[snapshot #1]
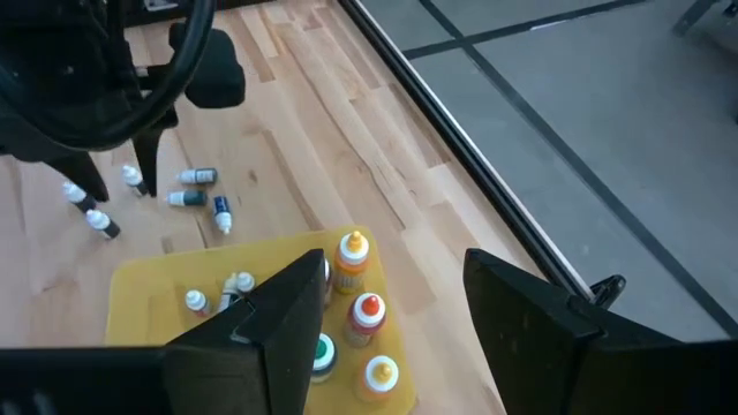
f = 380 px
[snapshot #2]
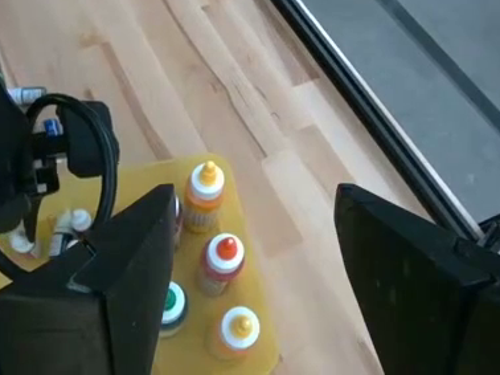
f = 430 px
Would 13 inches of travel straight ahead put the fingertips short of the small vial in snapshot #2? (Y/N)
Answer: N
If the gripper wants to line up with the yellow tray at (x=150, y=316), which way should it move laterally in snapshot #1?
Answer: left
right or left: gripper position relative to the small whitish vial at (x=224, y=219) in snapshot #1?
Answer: right
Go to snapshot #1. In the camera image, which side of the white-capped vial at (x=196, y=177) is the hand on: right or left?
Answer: right
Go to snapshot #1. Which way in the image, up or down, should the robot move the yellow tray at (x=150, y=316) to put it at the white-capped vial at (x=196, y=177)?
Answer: up
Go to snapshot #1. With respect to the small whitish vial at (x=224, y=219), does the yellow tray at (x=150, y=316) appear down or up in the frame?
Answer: down
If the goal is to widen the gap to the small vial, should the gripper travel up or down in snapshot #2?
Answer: up
